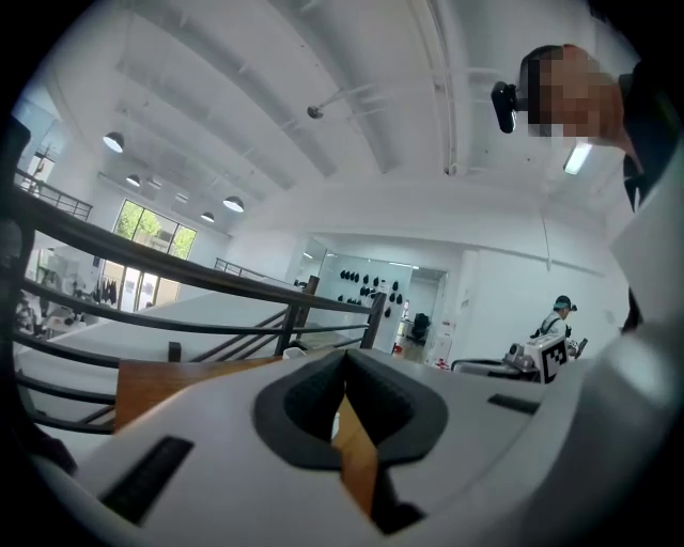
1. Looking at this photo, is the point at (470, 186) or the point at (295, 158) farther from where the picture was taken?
the point at (295, 158)
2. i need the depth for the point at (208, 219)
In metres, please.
about 4.39 metres
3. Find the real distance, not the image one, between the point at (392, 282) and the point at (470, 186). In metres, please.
about 2.75 metres
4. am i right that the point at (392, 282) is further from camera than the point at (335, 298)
no
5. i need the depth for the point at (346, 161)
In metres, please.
about 2.94 metres
